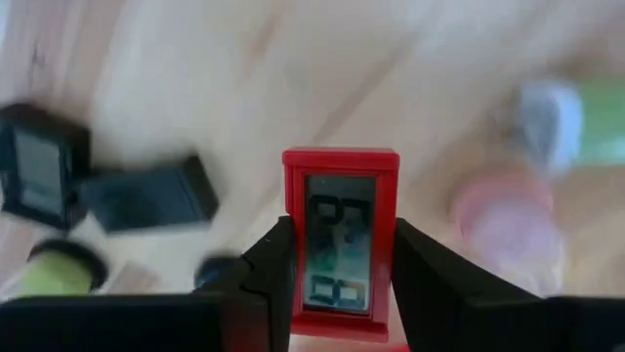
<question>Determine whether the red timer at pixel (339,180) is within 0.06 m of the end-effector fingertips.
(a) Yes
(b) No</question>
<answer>(a) Yes</answer>
